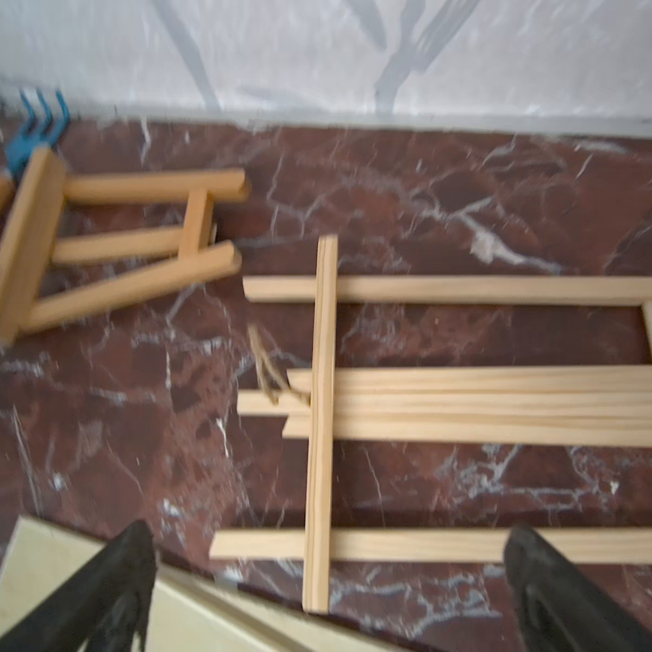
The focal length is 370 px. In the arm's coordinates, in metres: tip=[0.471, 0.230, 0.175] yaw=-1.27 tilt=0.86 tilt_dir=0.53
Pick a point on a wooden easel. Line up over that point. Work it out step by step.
Wooden easel: pixel (13, 313)
Going straight down, the gripper lands at: (392, 501)
Error right in the image ≈ -0.337 m
Error up in the image ≈ 0.145 m
Image right, in the arm's axes = (cos(yaw), sin(yaw)) = (cos(-1.27), sin(-1.27)) = (0.296, -0.955)
Image up, in the arm's axes = (-sin(yaw), cos(yaw)) = (0.955, 0.296)
Move = error right × image right + error up × image up = -0.337 × (0.296, -0.955) + 0.145 × (0.955, 0.296) = (0.039, 0.365) m
Target = tip + move = (0.471, 0.230) + (0.039, 0.365) = (0.510, 0.595) m
Length of the move = √(0.039² + 0.365²) = 0.367 m
Lined up before the move (within 0.02 m)? 0.367 ≥ 0.02, so no
